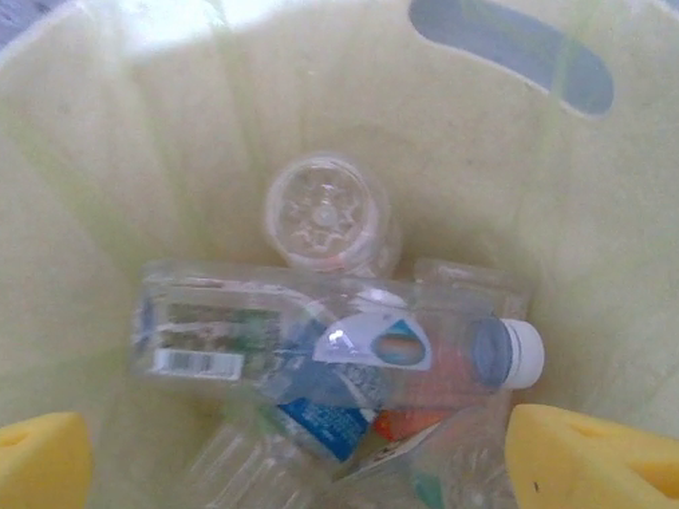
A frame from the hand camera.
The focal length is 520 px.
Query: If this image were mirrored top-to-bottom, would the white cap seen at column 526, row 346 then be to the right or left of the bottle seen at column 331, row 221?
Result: right
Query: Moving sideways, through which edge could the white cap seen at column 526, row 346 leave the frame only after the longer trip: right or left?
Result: left
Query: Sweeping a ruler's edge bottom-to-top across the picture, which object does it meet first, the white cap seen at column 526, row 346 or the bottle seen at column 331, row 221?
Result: the white cap
